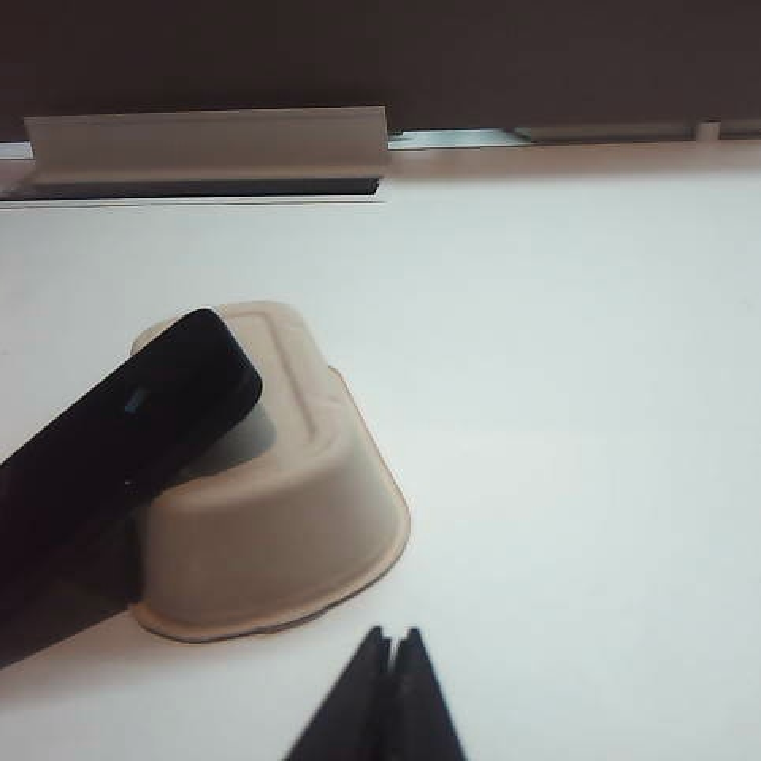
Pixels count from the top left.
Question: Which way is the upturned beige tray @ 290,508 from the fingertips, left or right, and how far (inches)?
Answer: Left 2.3 in

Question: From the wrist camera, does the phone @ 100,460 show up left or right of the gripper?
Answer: Left

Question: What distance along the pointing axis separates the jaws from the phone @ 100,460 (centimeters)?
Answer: ~15.1 cm

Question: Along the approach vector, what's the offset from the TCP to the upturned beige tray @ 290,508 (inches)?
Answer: ~5.4 in

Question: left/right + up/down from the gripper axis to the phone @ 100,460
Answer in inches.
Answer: Left 5.1 in, down 3.4 in

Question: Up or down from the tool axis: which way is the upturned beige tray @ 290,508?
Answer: Down

